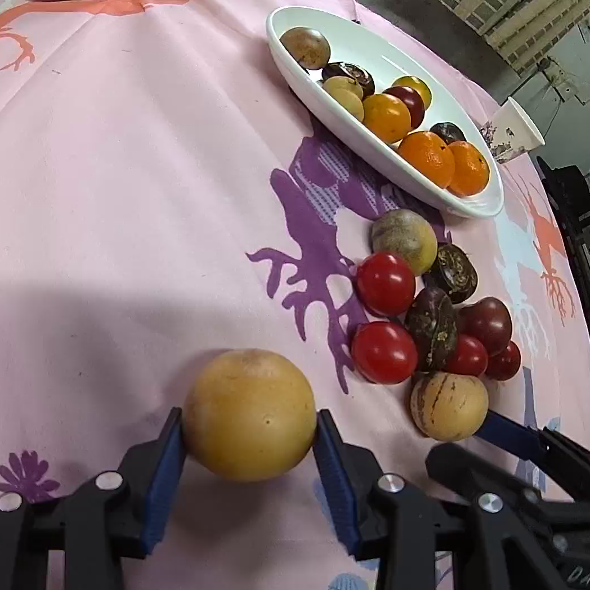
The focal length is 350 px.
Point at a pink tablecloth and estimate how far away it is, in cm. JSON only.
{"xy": [52, 225], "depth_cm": 12.1}
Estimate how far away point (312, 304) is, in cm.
15.8
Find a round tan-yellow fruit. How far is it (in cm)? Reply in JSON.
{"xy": [250, 414], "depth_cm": 9.9}
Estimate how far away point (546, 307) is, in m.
0.27
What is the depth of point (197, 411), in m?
0.10
